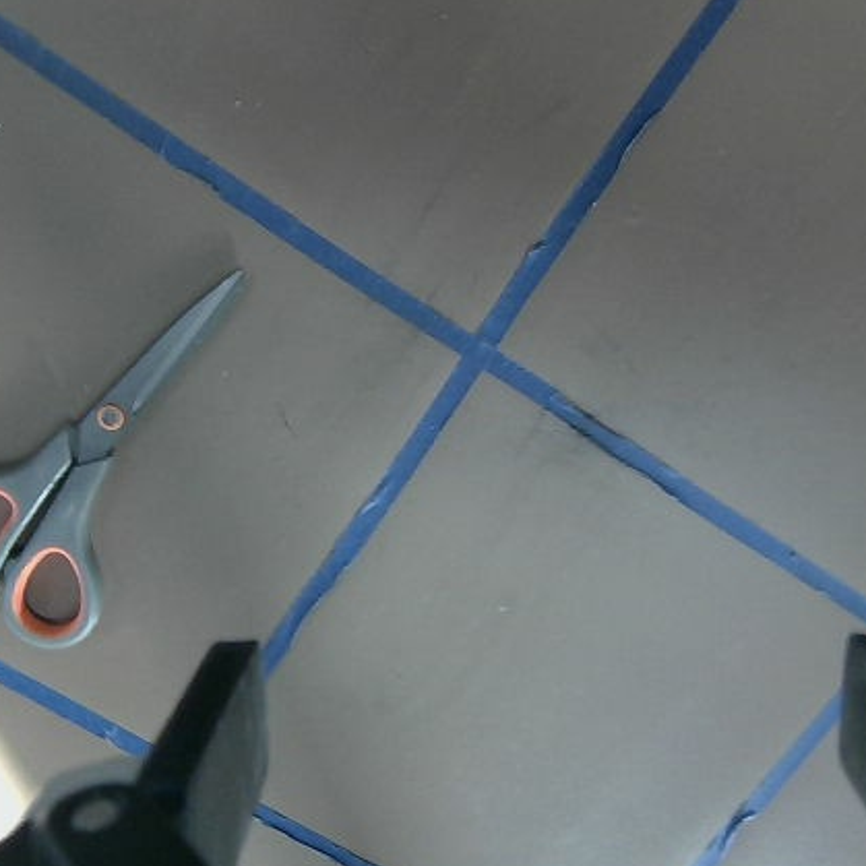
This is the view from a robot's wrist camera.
remaining stroke from the jaw tips to the scissors at (15, 521) - 22.8 cm.
required lateral move for the scissors at (15, 521) - Left.
